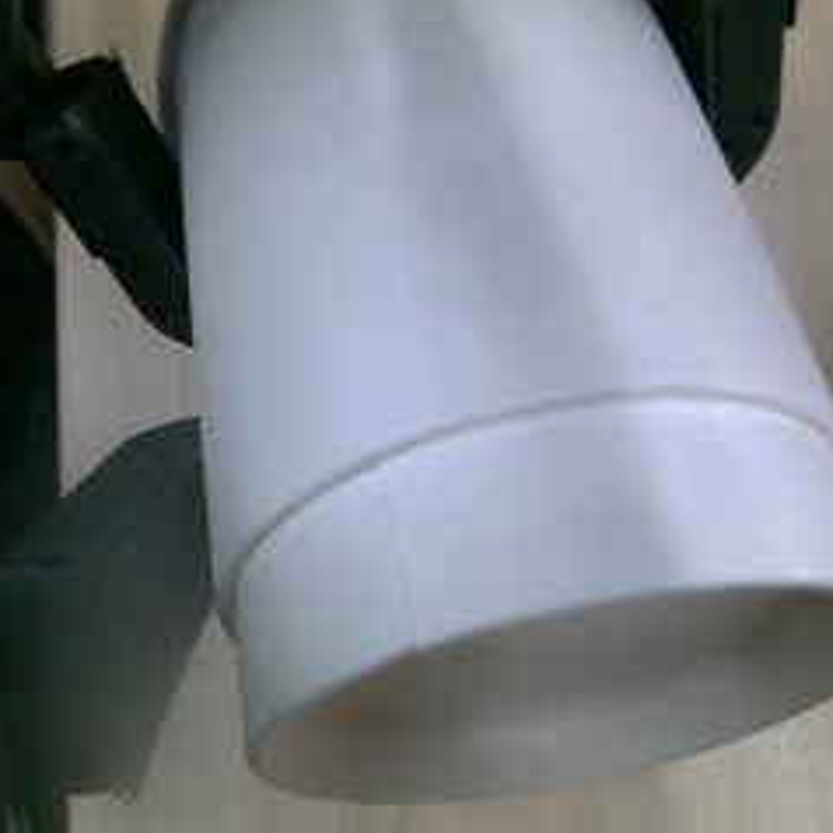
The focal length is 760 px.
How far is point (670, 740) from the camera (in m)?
0.085
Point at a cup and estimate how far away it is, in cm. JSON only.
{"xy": [495, 344], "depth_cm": 5.5}
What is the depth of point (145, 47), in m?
0.197
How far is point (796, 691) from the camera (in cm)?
7.7
